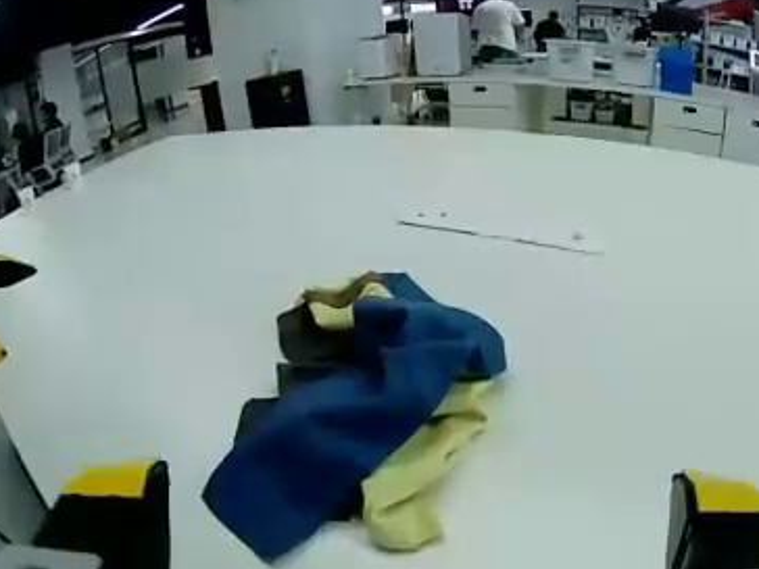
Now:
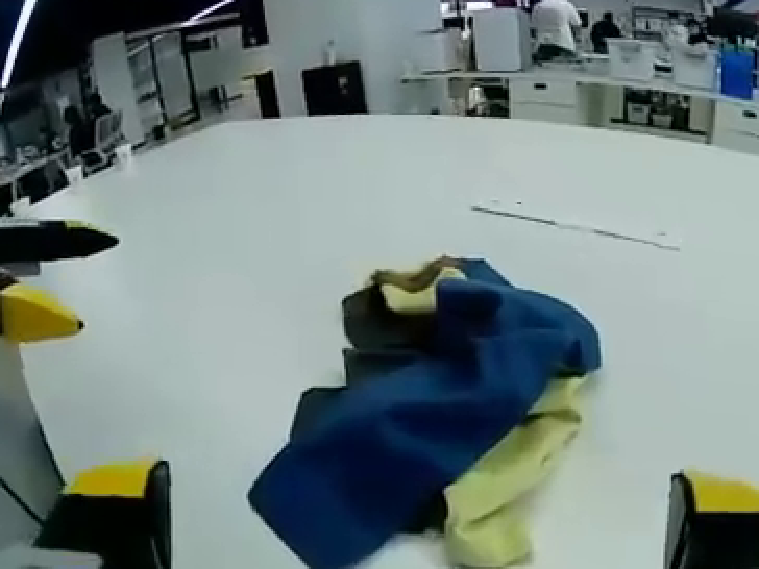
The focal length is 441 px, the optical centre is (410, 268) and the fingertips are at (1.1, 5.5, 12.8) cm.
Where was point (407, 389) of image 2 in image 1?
[330, 396]
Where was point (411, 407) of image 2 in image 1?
[335, 412]
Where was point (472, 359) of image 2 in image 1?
[380, 368]
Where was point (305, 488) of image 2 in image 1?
[249, 486]
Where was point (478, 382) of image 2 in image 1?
[385, 388]
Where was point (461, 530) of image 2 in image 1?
[377, 516]
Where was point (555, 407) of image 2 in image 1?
[460, 408]
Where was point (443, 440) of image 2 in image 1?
[362, 440]
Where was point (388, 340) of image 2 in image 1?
[317, 353]
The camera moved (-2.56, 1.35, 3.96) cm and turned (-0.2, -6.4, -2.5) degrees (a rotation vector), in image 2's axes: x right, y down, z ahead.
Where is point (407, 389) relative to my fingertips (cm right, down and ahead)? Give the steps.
In image 1: (330, 396)
Lens distortion: too large to triangulate
Estimated depth ≈ 25.2 cm
Right of the camera ≈ -0.2 cm
Down from the camera ≈ 7.1 cm
Offset = (right, down, depth) - fingertips = (-0.2, 7.1, 25.2) - (1.1, 5.5, 12.8) = (-1.3, 1.6, 12.4) cm
If I closed now, would that point be between the fingertips? no
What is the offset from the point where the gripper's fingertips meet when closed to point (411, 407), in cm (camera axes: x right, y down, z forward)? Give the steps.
In image 1: (335, 412)
Lens distortion: too large to triangulate
Estimated depth ≈ 23.8 cm
Right of the camera ≈ 0.1 cm
Down from the camera ≈ 7.8 cm
Offset = (right, down, depth) - fingertips = (0.1, 7.8, 23.8) - (1.1, 5.5, 12.8) = (-1.0, 2.3, 11.0) cm
If I closed now, would that point be between the fingertips? no
